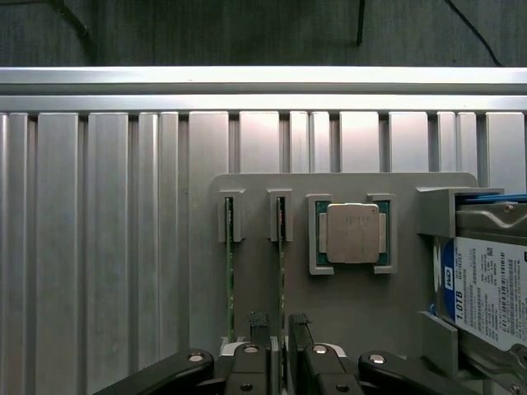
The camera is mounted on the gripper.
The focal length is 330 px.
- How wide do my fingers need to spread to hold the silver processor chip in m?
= 0.039
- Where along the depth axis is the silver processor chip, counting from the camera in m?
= 0.233
